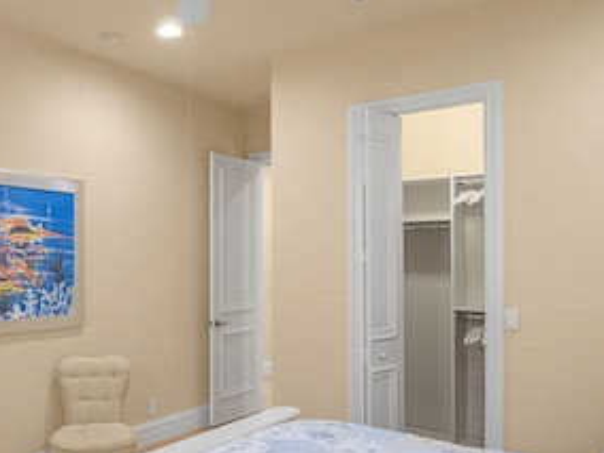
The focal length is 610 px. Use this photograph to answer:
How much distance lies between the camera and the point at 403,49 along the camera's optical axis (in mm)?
3854

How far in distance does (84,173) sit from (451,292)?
2707 millimetres

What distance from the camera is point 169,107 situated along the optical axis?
15.5 ft

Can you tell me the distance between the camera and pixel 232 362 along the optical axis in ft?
16.7

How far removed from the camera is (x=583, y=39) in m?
3.44

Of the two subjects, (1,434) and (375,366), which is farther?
(375,366)

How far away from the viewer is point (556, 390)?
338cm

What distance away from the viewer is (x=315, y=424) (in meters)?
2.56

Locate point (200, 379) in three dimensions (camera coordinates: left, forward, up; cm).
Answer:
(85, 487, -127)

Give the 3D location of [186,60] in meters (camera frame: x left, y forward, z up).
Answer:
(0.85, 4.26, 1.17)

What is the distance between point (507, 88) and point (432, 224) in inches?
57.3

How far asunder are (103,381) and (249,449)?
1858 mm

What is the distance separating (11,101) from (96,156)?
724 mm

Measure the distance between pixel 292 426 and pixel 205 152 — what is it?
3.03 m

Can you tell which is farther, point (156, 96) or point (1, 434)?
point (156, 96)

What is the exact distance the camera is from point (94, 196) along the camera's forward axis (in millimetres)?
3971

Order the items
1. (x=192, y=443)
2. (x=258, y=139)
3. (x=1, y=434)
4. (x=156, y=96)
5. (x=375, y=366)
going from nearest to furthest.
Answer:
1. (x=192, y=443)
2. (x=1, y=434)
3. (x=375, y=366)
4. (x=156, y=96)
5. (x=258, y=139)

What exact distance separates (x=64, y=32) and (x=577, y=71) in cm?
286

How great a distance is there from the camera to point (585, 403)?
332 cm

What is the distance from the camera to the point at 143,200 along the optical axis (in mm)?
4395

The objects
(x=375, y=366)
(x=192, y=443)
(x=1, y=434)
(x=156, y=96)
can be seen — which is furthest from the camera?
(x=156, y=96)

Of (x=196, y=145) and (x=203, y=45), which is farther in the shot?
(x=196, y=145)

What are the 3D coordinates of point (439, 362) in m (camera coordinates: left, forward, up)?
(-0.94, 4.64, -1.00)
